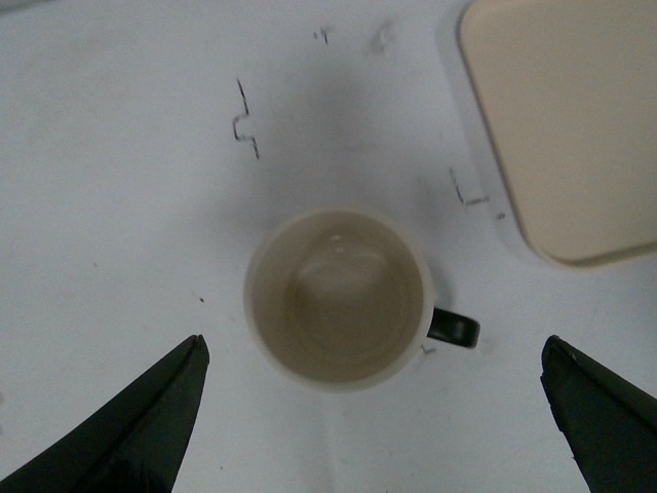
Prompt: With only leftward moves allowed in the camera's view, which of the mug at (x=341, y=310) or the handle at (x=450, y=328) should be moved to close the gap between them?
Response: the handle

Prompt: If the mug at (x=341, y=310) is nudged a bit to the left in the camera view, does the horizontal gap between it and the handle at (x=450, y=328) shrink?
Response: no

